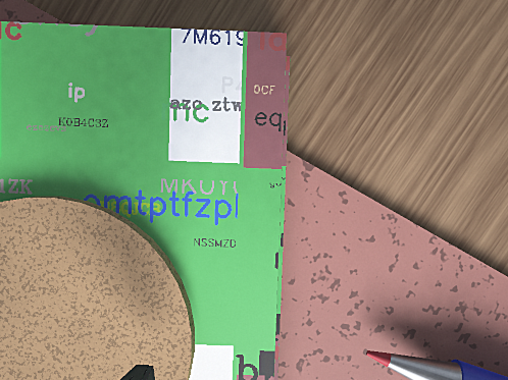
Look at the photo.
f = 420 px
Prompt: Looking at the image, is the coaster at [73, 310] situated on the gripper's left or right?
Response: The coaster at [73, 310] lies to the gripper's left.

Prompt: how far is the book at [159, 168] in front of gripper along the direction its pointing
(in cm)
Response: Depth-wise, along the approach, the book at [159, 168] lies in front of the fingers by 3.0 centimeters.

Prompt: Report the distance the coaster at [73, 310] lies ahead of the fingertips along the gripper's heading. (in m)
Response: Along where the gripper points, the separation between its tips and the coaster at [73, 310] is 0.015 meters.

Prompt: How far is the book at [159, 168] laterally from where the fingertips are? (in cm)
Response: The side-to-side move that centers the gripper on the book at [159, 168] is 5.4 centimeters left.

